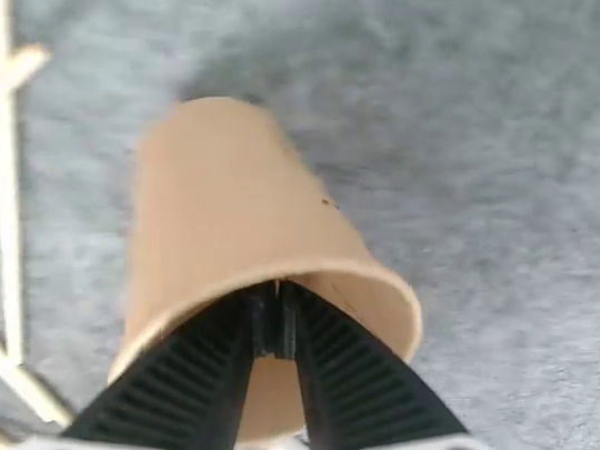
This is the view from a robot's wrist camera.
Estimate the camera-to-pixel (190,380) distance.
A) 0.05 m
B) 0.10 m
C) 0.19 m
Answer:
B
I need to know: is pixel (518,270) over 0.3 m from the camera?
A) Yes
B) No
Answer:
B
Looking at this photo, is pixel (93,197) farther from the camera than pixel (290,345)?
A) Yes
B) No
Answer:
A
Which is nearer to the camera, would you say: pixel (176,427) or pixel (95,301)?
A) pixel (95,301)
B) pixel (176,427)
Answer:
B
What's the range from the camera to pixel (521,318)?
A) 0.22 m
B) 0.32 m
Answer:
A
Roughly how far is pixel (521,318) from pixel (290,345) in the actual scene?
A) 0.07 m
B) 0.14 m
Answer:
B
